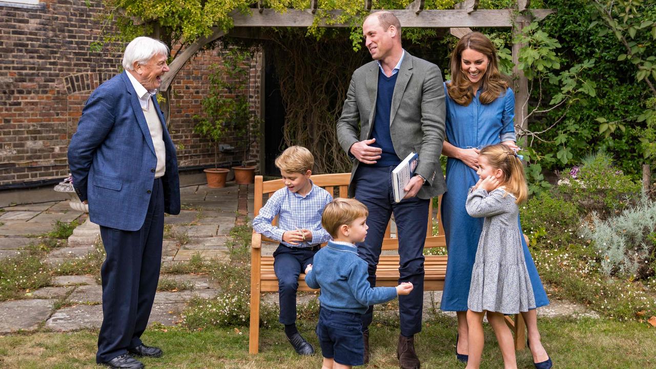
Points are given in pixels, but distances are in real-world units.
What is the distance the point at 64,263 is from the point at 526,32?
5.08 metres

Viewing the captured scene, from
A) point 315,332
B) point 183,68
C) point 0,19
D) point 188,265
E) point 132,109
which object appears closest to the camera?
point 132,109

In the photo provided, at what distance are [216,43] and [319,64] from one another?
159 centimetres

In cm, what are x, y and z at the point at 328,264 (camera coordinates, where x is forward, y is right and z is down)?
(307, 0, 36)

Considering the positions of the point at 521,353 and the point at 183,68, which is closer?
the point at 521,353

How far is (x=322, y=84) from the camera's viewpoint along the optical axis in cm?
1045

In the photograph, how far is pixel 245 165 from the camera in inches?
468

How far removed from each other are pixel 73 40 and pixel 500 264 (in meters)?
8.11

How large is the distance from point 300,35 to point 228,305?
5698 millimetres

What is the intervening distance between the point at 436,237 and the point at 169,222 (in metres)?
4.25

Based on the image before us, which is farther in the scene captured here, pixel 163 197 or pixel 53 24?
pixel 53 24

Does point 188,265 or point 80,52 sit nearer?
point 188,265

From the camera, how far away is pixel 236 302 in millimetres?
4477

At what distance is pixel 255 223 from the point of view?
4.00 metres

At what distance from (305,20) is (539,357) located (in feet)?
16.5

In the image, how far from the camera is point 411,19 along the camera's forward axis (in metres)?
7.29

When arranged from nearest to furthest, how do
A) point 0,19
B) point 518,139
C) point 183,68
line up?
1. point 518,139
2. point 0,19
3. point 183,68

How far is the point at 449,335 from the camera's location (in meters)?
4.29

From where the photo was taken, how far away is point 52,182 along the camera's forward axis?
9.67 meters

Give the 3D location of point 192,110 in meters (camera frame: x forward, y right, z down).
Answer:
(11.33, -2.27, -1.24)

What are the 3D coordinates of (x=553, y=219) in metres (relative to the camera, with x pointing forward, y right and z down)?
(6.33, 2.12, 0.32)

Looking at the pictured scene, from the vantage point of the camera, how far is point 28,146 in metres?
9.48

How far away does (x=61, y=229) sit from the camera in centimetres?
733
